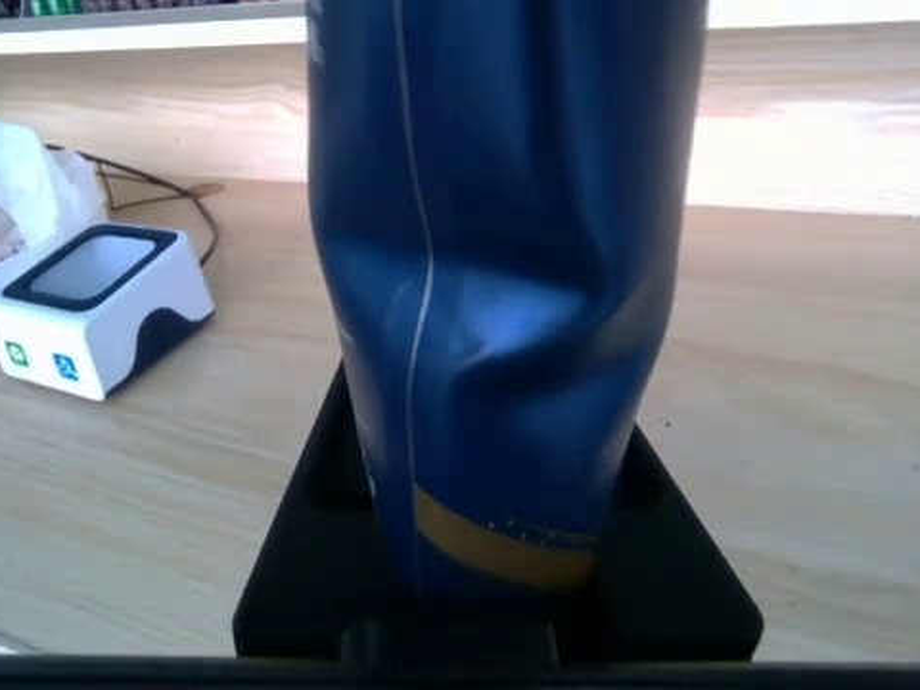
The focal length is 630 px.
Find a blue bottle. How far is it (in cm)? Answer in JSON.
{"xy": [505, 106], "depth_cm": 4.5}
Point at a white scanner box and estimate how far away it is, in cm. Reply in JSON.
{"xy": [100, 309], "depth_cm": 36.2}
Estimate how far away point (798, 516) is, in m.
0.27
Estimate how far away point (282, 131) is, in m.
0.64
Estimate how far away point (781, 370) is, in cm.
34.7
